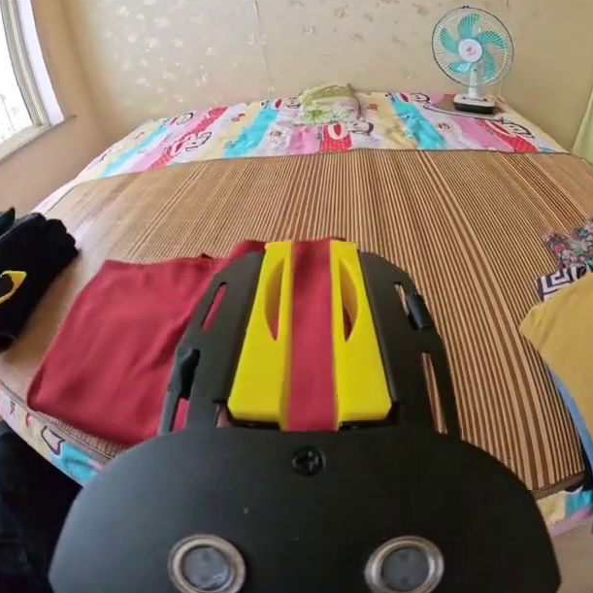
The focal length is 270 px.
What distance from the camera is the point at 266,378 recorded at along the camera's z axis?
0.071 metres

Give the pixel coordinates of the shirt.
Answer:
(115,347)

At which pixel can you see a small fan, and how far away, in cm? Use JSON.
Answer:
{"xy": [473, 53], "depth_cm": 65.3}

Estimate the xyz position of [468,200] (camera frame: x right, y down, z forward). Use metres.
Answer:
(0.360, -0.188, 0.475)

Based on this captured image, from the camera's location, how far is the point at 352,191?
549 millimetres

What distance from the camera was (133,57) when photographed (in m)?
1.009

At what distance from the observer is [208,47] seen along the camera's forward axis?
0.981m

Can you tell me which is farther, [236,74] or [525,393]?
[236,74]

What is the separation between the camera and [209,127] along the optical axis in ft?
3.372

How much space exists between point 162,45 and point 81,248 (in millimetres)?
1311

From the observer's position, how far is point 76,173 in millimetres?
1278

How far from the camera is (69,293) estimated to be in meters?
0.461

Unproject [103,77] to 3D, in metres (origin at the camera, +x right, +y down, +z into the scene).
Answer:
(-1.259, -1.312, 1.086)

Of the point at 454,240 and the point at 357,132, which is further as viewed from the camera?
the point at 357,132

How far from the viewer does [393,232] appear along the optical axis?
17.77 inches

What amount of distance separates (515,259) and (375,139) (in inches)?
22.54

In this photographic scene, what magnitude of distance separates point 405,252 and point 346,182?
25.1 centimetres

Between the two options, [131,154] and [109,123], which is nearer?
[131,154]

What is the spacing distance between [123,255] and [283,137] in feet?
2.147
